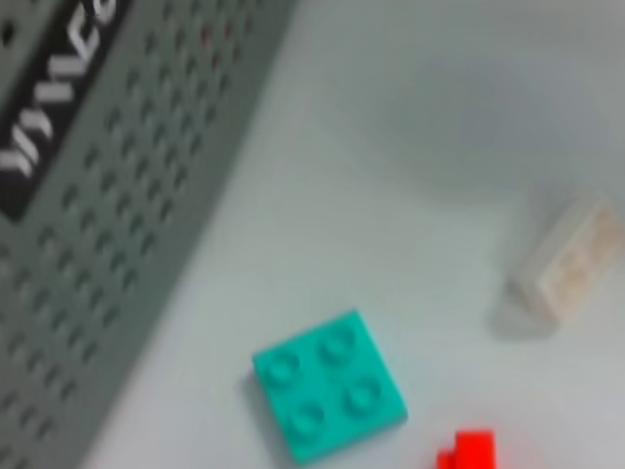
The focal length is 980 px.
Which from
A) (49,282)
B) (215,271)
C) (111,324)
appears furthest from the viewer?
(215,271)

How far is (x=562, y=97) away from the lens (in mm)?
290

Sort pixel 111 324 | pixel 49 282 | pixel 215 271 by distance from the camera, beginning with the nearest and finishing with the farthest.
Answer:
pixel 49 282 < pixel 111 324 < pixel 215 271

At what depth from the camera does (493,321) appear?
0.855 feet

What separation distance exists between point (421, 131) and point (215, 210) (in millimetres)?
65

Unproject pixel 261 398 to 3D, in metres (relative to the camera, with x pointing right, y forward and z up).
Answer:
(-0.013, 0.259, -0.044)

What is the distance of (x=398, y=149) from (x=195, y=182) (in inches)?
2.53

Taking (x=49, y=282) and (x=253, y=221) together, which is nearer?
(x=49, y=282)

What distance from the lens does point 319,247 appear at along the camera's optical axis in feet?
0.910

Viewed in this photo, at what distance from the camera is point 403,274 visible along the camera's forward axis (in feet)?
0.887

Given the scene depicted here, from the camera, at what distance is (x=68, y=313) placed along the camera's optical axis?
21.4 centimetres

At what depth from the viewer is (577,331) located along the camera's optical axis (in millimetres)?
257

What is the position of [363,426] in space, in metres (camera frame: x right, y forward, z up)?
(0.013, 0.243, -0.048)

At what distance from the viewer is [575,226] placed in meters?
0.255

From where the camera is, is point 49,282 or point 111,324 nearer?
point 49,282

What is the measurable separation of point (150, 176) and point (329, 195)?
0.223 ft

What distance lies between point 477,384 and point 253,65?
10.9 centimetres

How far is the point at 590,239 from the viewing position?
25.6 centimetres

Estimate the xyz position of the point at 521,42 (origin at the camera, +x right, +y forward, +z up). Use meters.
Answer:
(0.063, 0.301, 0.058)

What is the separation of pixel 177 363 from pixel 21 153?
9.9 centimetres

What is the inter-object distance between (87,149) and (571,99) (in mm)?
151

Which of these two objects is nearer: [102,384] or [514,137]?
[102,384]

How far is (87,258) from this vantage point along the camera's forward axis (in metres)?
0.215
